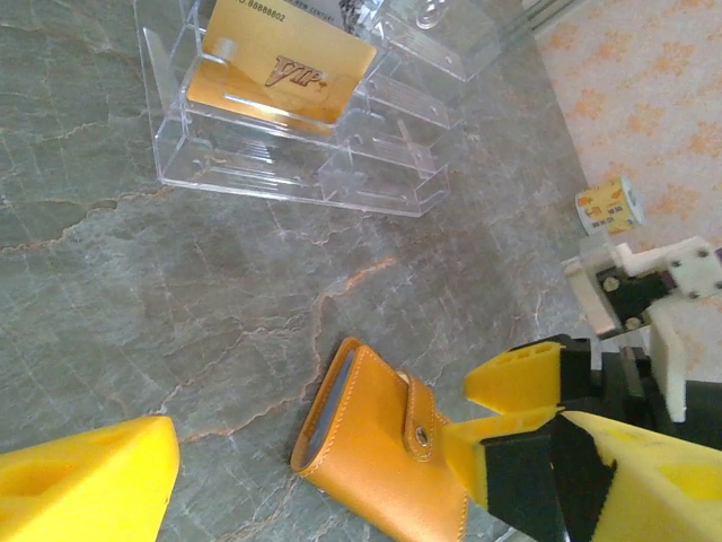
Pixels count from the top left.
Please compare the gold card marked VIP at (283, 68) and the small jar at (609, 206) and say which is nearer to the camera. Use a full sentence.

Of the gold card marked VIP at (283, 68) and the small jar at (609, 206), nearest the camera position is the gold card marked VIP.

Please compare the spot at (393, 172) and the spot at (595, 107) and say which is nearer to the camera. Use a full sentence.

Of the spot at (393, 172) and the spot at (595, 107), nearest the camera position is the spot at (393, 172).

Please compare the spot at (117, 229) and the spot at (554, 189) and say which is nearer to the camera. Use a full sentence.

Of the spot at (117, 229) and the spot at (554, 189), nearest the camera position is the spot at (117, 229).

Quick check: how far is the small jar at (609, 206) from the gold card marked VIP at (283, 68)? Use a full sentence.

The real-world distance between the small jar at (609, 206) and the gold card marked VIP at (283, 68) is approximately 53.8cm.

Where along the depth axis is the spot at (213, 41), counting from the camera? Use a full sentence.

The estimated depth of the spot at (213, 41) from the camera is 18.3cm.

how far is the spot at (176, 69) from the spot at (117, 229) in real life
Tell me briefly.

The spot at (117, 229) and the spot at (176, 69) are 7.4cm apart.

